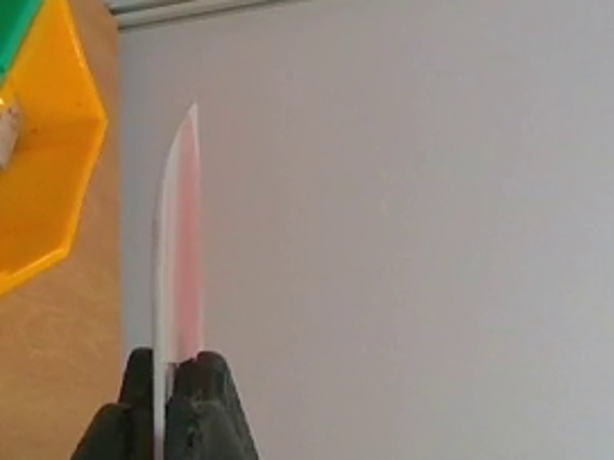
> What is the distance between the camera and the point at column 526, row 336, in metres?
0.829 m.
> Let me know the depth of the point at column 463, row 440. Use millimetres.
814 mm.
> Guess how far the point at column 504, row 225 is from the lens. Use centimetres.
85.8 cm.
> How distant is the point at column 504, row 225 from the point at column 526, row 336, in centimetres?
10.1 cm.
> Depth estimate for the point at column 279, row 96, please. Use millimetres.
924 mm.
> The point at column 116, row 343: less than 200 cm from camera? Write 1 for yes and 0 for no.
1
